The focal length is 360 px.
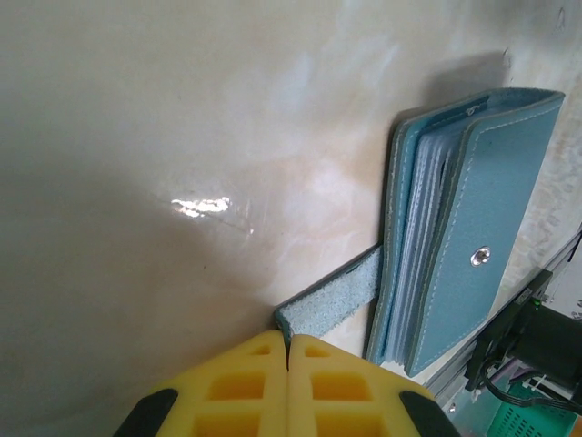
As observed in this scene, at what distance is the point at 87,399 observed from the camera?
2.62 inches

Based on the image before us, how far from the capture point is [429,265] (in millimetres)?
116

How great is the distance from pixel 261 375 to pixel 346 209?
0.164ft

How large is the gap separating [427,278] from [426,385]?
0.156 metres

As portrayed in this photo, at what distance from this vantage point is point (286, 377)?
6.9 centimetres

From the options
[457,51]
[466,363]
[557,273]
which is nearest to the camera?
[457,51]

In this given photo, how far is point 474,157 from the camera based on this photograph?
3.94 inches

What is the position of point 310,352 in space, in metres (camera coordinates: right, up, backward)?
(0.006, -0.030, -0.081)

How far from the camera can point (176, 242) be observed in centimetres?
6.7

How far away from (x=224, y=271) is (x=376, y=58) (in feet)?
0.203

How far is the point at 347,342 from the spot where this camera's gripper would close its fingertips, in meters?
0.047

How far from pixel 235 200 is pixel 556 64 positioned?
19.3cm

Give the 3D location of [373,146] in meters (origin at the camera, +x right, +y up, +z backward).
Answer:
(0.024, 0.021, -0.098)

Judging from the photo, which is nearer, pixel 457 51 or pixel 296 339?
pixel 296 339

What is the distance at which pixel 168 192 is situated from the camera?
6.2 centimetres

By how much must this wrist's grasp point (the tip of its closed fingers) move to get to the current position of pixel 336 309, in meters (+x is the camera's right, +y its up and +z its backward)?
(0.016, 0.006, -0.022)

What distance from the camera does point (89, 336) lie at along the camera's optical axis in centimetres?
6.2

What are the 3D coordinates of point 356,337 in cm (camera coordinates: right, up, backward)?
(2.8, -4.4, -13.7)

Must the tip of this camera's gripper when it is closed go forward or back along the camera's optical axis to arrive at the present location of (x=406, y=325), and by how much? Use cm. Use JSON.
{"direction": "forward", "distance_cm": 3.8}

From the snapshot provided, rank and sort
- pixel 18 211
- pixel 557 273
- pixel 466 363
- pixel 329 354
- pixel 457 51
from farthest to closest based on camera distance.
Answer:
1. pixel 557 273
2. pixel 466 363
3. pixel 457 51
4. pixel 329 354
5. pixel 18 211

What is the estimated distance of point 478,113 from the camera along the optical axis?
11.8 centimetres

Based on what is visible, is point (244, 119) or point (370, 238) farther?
point (370, 238)

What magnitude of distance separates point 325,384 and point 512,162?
0.098m

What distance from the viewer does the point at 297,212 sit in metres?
0.087

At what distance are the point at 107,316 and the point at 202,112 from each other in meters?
0.040

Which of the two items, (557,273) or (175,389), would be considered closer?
(175,389)

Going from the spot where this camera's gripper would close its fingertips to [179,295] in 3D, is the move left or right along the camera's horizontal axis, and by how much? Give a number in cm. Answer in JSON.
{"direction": "left", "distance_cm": 2.2}
